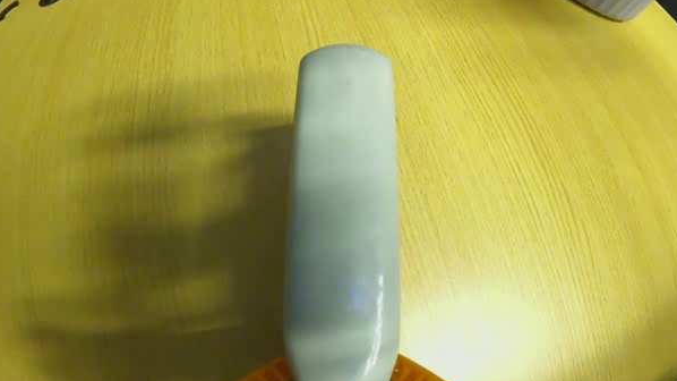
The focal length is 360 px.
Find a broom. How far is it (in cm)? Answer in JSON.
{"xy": [343, 230], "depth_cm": 10.4}
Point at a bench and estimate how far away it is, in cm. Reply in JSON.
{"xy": [575, 151], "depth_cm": 21.6}
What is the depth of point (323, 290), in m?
0.100
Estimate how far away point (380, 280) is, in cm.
10.1
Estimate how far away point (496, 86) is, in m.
0.231
